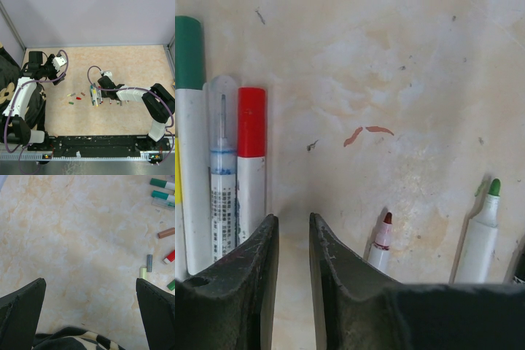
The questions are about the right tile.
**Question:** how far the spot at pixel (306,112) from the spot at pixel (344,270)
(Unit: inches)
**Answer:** They're about 3.2 in apart.

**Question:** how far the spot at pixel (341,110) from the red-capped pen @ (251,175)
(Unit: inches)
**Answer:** They're about 2.0 in apart.

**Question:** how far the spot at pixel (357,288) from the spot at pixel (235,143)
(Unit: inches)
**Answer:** They're about 3.6 in apart.

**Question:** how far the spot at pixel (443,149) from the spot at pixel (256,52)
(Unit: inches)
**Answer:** They're about 3.8 in apart.

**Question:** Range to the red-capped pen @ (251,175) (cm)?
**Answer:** Depth: 14.0 cm.

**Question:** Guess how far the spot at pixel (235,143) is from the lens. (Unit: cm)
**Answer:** Its depth is about 13.7 cm.

